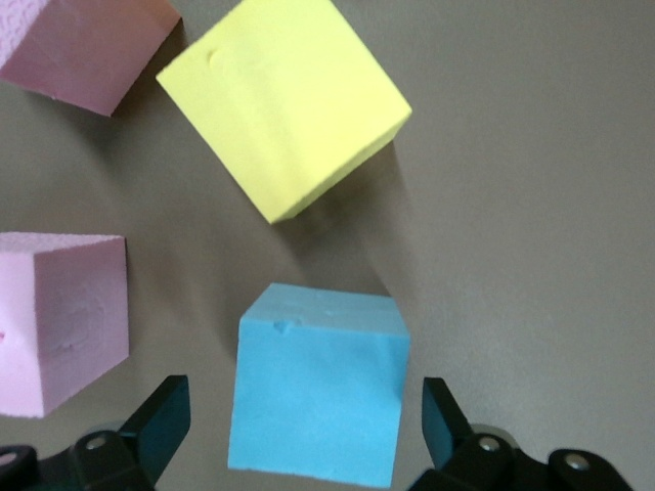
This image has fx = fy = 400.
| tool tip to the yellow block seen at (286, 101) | 116 mm |
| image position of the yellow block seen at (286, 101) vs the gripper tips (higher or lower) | higher |
